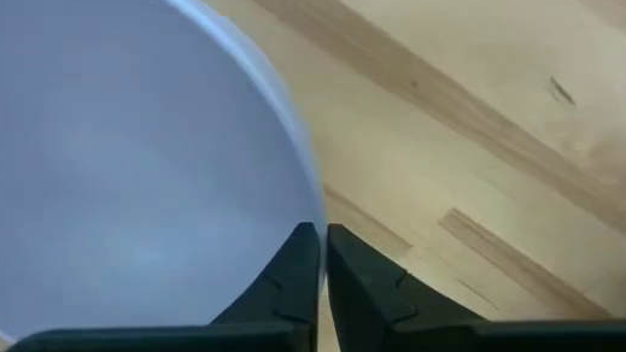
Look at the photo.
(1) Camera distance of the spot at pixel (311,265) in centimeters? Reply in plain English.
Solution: Measured from the camera, the spot at pixel (311,265) is 7.9 cm away.
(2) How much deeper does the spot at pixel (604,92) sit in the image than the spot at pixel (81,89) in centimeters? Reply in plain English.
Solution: Subtracting the depth of the spot at pixel (81,89) from that of the spot at pixel (604,92) gives 3.2 cm.
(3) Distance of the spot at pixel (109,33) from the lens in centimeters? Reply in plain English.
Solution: The scene depth at the spot at pixel (109,33) is 10.7 cm.
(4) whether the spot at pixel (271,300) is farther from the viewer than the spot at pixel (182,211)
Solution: no
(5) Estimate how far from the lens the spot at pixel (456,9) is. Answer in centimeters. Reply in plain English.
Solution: The spot at pixel (456,9) is at a depth of 14.9 cm.
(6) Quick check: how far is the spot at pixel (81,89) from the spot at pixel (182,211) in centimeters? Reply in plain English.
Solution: In the real scene, the spot at pixel (81,89) and the spot at pixel (182,211) are separated by 5.0 cm, point to point.
